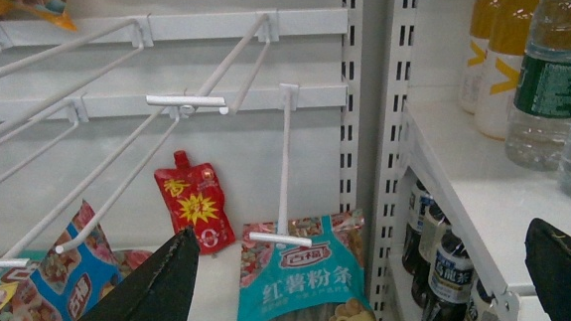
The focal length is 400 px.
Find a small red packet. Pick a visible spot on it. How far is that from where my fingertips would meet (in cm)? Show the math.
Where the fingertips would meet: at (360, 246), depth ~ 10.0 cm
Small red packet: at (190, 188), depth ~ 60.6 cm
Ahead = object depth - fingertip depth = 60.6 - 10.0 = 50.6 cm
Right of the fingertips ~ -21.4 cm
Down from the fingertips ~ 2.6 cm
Straight-line distance = sqrt(ahead**2 + right**2 + down**2) = sqrt(50.6**2 + (-21.4)**2 + 2.6**2) = 55.0 cm
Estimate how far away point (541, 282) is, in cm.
9.5
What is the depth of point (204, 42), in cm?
49.9
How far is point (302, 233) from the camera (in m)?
0.657
